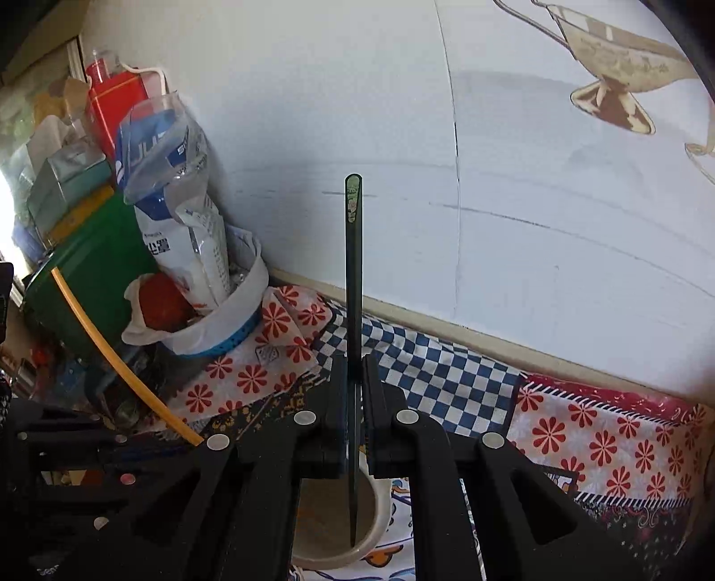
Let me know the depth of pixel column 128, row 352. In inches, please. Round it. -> 12 inches
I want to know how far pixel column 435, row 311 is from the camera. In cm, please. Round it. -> 26 centimeters
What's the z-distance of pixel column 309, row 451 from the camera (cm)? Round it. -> 7 centimeters
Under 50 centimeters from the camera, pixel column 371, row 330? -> Yes
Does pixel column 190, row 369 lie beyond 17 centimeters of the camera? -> Yes
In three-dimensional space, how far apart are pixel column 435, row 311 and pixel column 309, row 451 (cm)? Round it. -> 22 centimeters
